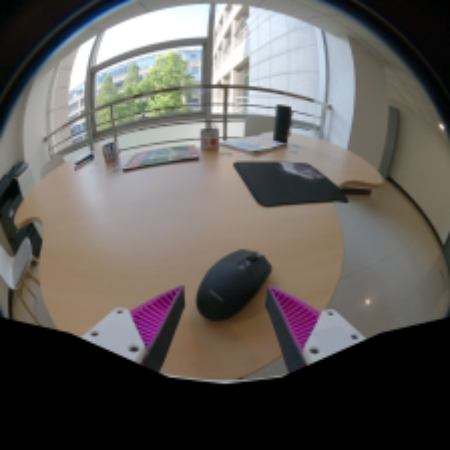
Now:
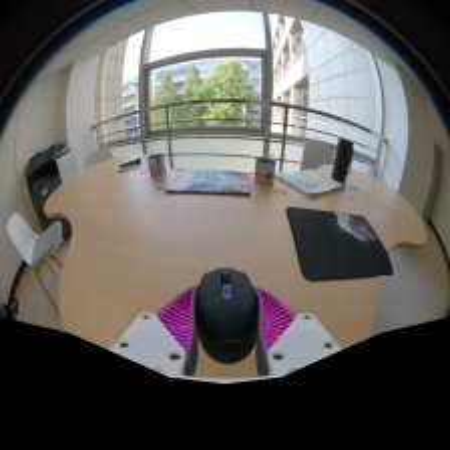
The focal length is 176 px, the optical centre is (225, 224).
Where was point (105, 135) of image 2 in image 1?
[55, 145]
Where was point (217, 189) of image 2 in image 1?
[169, 159]
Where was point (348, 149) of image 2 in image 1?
[287, 113]
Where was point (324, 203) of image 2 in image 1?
[268, 157]
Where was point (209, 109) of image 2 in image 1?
[150, 104]
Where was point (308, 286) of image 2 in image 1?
[264, 211]
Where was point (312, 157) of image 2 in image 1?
[254, 129]
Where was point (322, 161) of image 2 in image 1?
[264, 130]
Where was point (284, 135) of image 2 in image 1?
[225, 115]
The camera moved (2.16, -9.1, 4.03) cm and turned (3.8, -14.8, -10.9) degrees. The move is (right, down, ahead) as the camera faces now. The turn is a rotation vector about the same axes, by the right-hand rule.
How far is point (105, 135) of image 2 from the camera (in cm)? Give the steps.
Match in image 1: (55, 145)
Lens distortion: too large to triangulate
Depth by eye ≈ 192.2 cm
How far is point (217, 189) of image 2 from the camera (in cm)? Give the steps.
Match in image 1: (169, 159)
Lens distortion: too large to triangulate
Depth by eye ≈ 56.0 cm
